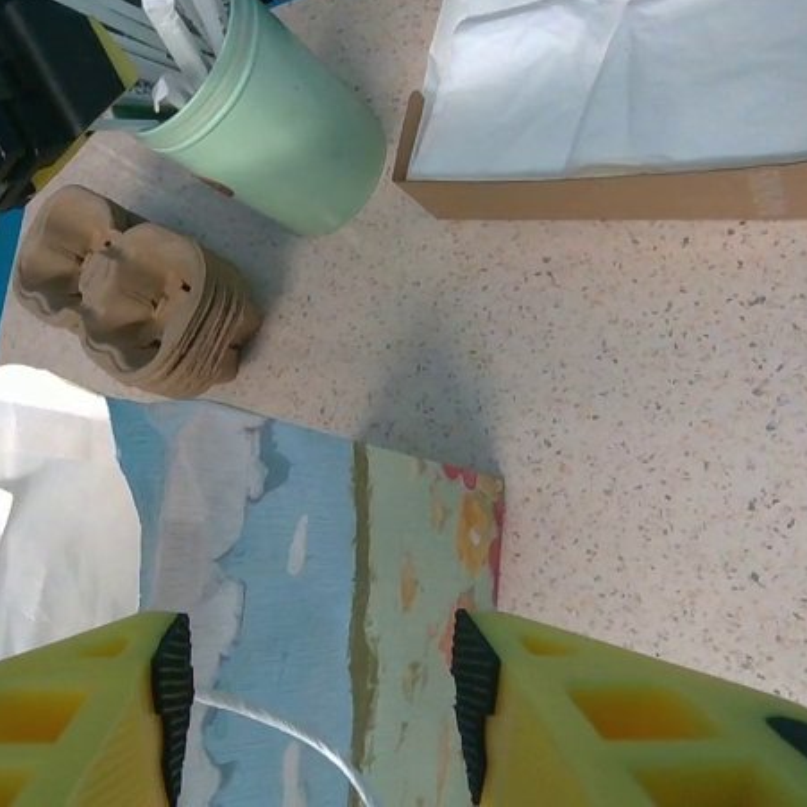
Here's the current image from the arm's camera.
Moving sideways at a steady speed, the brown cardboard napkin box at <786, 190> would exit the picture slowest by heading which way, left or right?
Left
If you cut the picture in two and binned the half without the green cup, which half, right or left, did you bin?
Right
